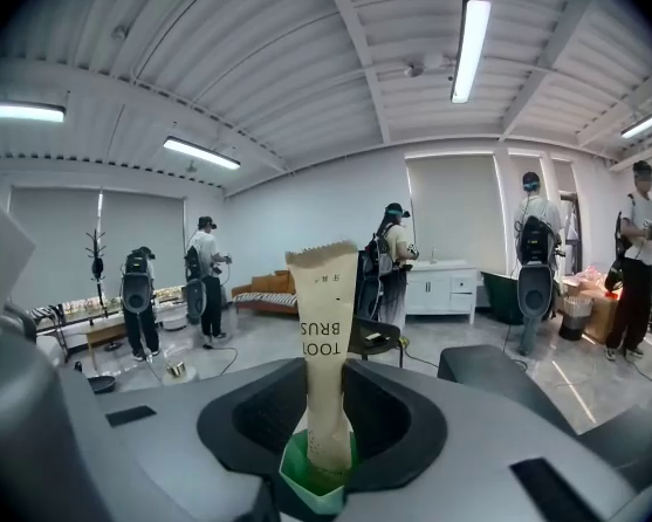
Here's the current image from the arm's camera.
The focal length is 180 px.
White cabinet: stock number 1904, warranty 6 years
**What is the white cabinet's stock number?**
The white cabinet's stock number is 1904.

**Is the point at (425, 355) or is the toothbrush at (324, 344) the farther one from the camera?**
point at (425, 355)

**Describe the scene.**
A gripper holds a beige printed packet in the foreground of a bright, white-walled room. Several people wearing headgear and backpacks stand around the room. Behind them are a brown sofa, a white cabinet, a long table and window blinds.

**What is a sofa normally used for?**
It is used for sitting or lounging on.

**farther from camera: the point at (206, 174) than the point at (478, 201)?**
yes

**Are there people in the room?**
Yes, several people.

